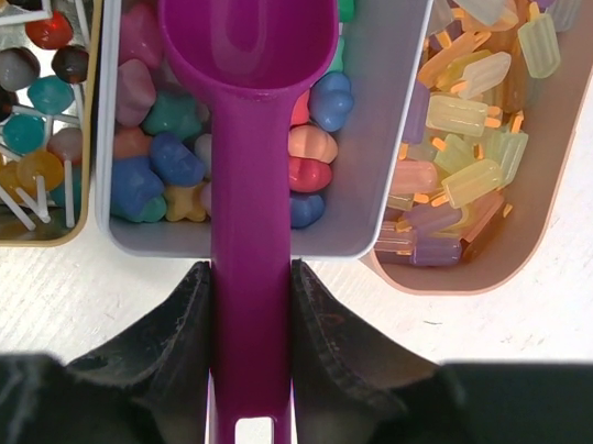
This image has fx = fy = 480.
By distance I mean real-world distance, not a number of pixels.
the point at x=303, y=54 → the point at x=465, y=36 length: 0.096 m
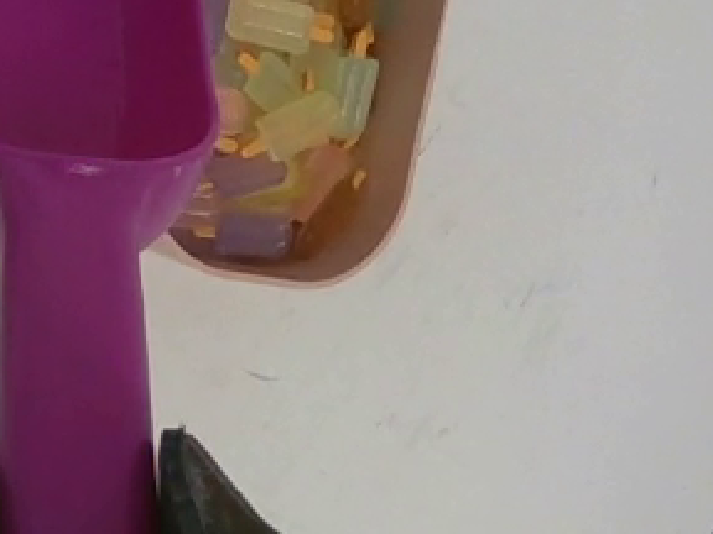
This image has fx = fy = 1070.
the point at x=310, y=199 → the point at x=704, y=404 length: 0.274 m
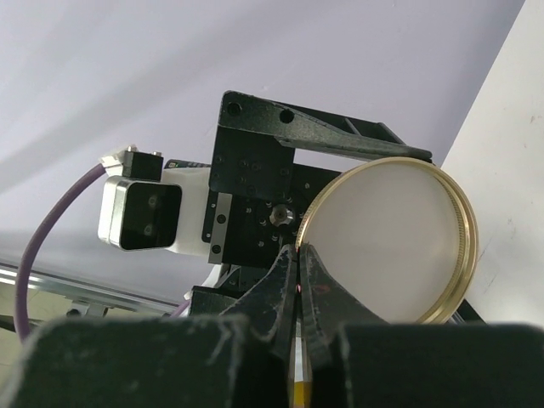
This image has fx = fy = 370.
the point at x=144, y=303 → the point at x=485, y=113 length: 0.717 m
